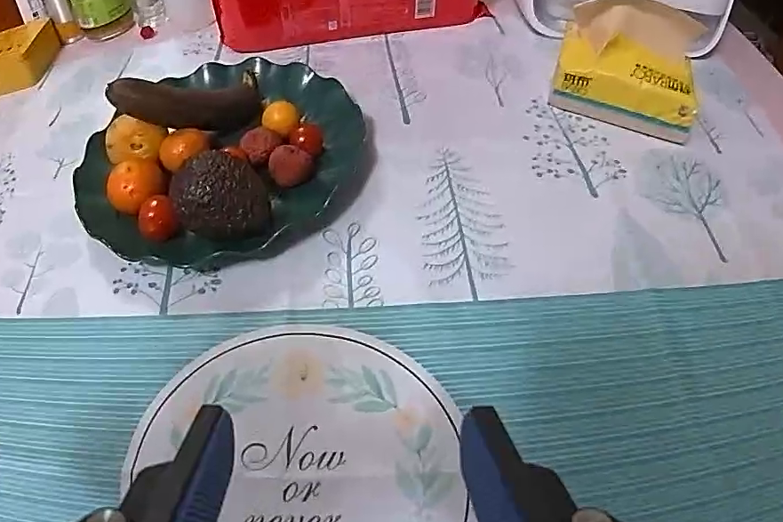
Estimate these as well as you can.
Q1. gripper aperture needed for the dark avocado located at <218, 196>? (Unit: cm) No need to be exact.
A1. Looks like 6 cm.

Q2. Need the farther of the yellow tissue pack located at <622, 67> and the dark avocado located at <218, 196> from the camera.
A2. The yellow tissue pack, by depth.

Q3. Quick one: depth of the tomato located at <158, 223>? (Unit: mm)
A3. 362 mm.

